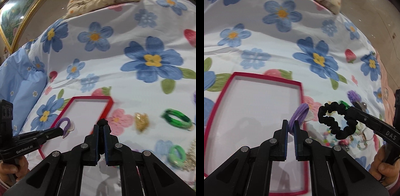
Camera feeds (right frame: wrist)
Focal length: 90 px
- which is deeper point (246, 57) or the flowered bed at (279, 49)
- That would be the flowered bed at (279, 49).
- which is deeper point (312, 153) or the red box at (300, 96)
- That would be the red box at (300, 96).
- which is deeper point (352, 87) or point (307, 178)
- That would be point (352, 87).
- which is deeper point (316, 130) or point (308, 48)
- That would be point (308, 48).
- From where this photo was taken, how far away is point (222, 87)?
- 0.181 m, roughly.
